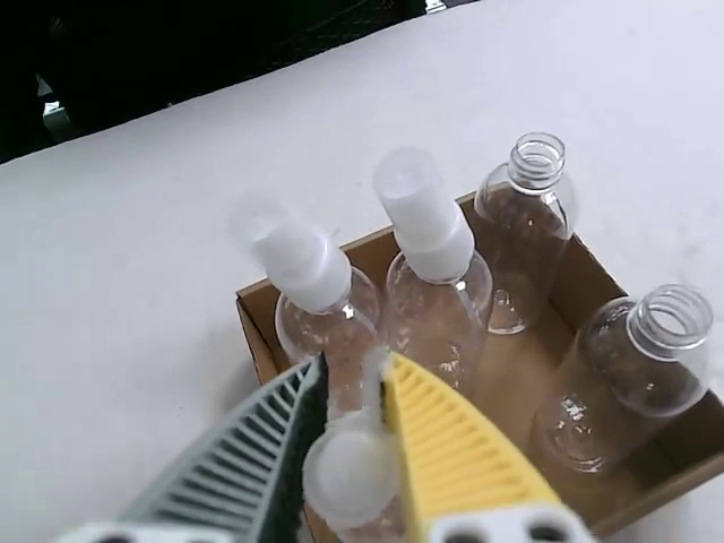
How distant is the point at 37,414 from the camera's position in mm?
275

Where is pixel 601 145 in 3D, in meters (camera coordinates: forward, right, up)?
(0.344, 0.160, 0.084)

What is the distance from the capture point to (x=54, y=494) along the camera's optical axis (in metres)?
0.251

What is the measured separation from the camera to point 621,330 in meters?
0.162

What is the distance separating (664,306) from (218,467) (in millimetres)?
133

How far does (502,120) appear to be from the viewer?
14.43 inches

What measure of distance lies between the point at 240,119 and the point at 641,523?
35.8 centimetres

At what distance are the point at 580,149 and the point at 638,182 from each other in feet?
0.140

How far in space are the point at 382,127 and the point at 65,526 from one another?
30.6 centimetres

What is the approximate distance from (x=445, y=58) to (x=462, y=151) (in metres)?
0.106

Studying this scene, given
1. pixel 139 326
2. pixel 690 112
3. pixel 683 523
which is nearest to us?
pixel 683 523

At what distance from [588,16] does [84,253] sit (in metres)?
0.429

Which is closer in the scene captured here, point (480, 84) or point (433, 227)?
point (433, 227)

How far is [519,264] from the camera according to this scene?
227 mm

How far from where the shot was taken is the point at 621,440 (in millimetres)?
191

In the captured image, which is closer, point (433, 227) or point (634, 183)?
point (433, 227)

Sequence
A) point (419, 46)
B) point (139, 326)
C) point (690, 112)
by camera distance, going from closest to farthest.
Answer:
1. point (139, 326)
2. point (690, 112)
3. point (419, 46)

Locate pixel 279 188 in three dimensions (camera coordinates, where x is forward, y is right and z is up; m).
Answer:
(0.351, -0.057, 0.057)

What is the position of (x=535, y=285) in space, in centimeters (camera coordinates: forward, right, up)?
(23.8, 8.0, -0.7)

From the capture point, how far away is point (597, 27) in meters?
0.415

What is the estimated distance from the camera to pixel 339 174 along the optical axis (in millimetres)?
353

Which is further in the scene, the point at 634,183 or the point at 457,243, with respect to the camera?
the point at 634,183

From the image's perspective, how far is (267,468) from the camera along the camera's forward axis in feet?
0.302
